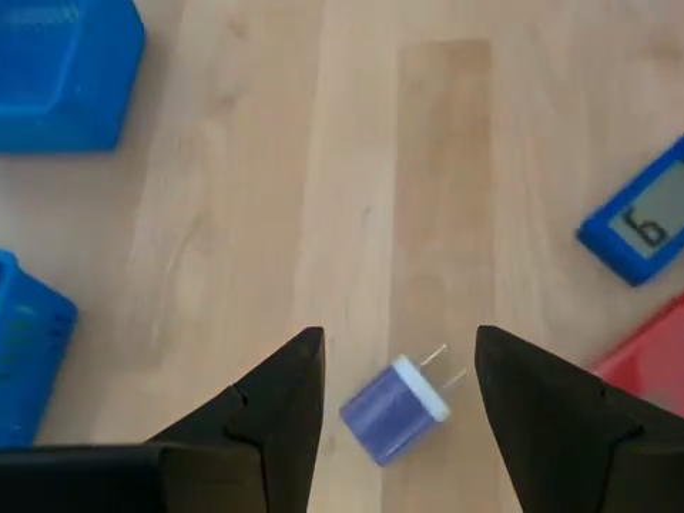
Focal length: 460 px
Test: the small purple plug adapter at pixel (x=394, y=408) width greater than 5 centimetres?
no
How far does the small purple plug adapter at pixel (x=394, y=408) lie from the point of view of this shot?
169 millimetres
